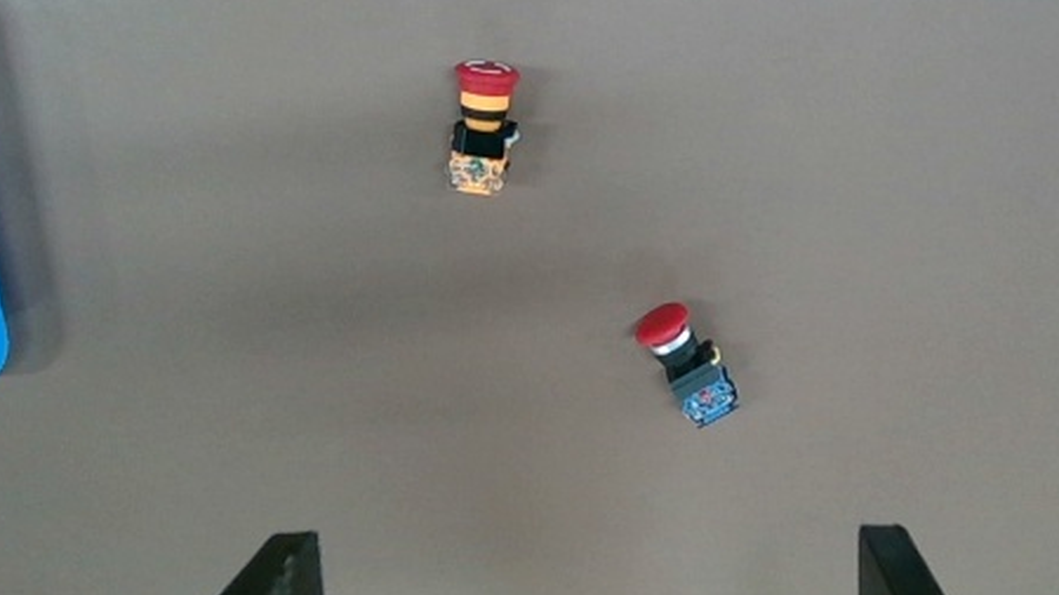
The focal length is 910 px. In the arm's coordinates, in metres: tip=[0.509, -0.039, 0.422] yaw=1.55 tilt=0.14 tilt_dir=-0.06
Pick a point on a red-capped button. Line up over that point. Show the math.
Red-capped button: pixel (669, 321)
Going straight down, the gripper lands at: (630, 139)
Offset right in the picture: about 0.023 m
Offset up in the picture: about -0.114 m
Picture right, in the arm's axes = (cos(yaw), sin(yaw)) = (cos(1.55), sin(1.55)) = (0.021, 1.000)
Picture up, in the arm's axes = (-sin(yaw), cos(yaw)) = (-1.000, 0.021)
Move = offset right * picture right + offset up * picture up = 0.023 * (0.021, 1.000) + (-0.114) * (-1.000, 0.021) = (0.114, 0.021) m
New position = tip + move = (0.509, -0.039) + (0.114, 0.021) = (0.623, -0.018) m
Length of the move = sqrt(0.114^2 + 0.021^2) = 0.116 m
Lined up before the move (within 0.02 m)? 0.116 >= 0.02, so no
